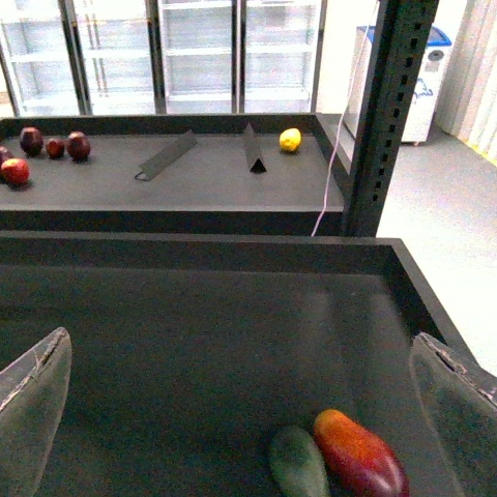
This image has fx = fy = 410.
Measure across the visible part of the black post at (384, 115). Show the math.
Actual size ≈ 7.4 cm
Edges: (361, 110), (405, 121)
Size in pixels = sqrt((405 - 361)^2 + (121 - 110)^2) = 45 px
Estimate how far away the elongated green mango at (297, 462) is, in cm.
44.9
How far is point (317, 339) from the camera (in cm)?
67.1
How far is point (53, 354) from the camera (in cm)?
8.7
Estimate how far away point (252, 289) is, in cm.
78.1
